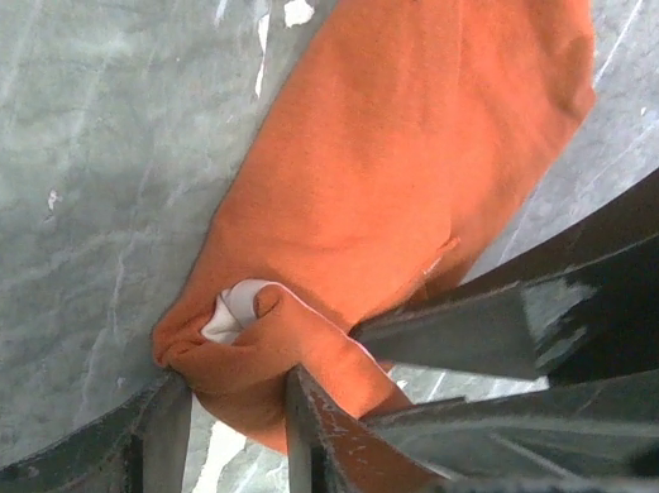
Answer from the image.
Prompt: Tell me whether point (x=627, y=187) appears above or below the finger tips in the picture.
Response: above

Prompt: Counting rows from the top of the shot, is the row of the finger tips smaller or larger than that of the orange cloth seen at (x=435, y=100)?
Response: larger

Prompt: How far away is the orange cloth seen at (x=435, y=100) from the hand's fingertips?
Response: 9.1 centimeters

